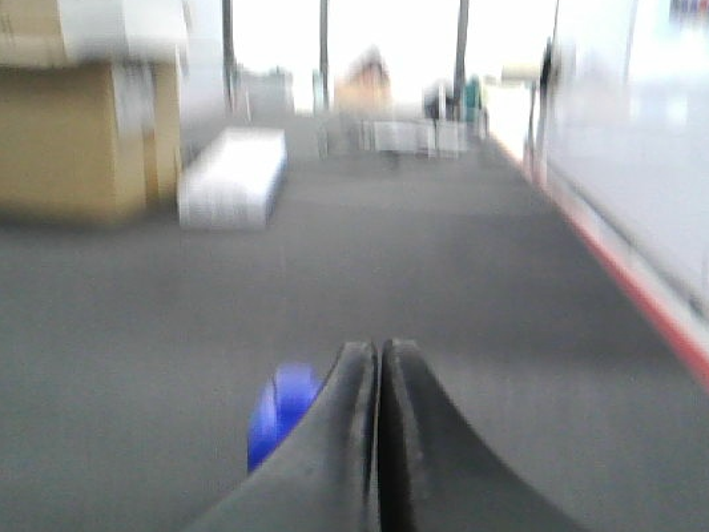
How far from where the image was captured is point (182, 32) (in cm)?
106.8

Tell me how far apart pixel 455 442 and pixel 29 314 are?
0.71 meters

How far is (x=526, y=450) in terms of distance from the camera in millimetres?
500

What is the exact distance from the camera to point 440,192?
1461mm

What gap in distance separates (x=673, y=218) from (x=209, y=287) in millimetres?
598

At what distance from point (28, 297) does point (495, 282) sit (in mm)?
561

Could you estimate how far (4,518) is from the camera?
412mm

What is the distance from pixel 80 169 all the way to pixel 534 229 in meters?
0.76

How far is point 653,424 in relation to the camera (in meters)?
0.54

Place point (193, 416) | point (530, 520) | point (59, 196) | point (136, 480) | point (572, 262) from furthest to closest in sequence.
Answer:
point (59, 196)
point (572, 262)
point (193, 416)
point (136, 480)
point (530, 520)

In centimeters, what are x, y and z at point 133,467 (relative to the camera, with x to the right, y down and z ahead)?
(-14.8, 13.5, 46.5)

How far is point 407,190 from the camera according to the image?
4.790 feet

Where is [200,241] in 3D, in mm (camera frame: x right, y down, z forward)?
(-229, -37, 994)

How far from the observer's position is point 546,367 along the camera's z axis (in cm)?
63.6

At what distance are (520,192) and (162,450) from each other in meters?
1.18

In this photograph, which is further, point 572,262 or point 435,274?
point 572,262

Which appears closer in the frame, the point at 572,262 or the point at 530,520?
the point at 530,520

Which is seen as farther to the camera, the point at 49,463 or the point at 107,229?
the point at 107,229

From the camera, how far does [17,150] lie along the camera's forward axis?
41.43 inches

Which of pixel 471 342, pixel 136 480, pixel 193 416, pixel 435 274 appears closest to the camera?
pixel 136 480

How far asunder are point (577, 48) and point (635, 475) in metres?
1.19

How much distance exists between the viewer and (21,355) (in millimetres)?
618

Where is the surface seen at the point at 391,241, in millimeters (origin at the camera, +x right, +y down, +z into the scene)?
(59, -39, 1044)
